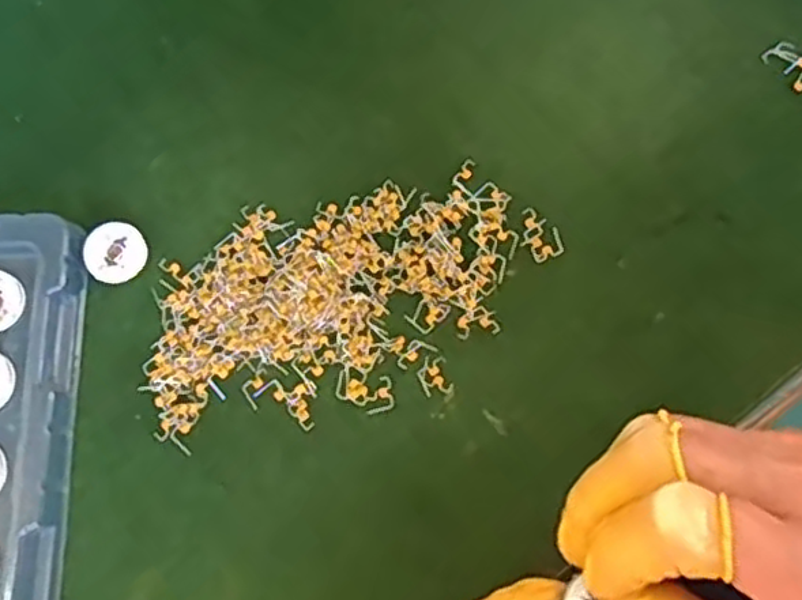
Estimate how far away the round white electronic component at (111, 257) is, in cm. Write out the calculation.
Edges: (82, 253), (149, 253)
Actual size: about 2.6 cm
Size in the image = 149 - 82 = 67 px
Focal length: about 820 px
Depth = focal length * actual size / size in the image = 820 * 2.6 / 67 = 31.8 cm
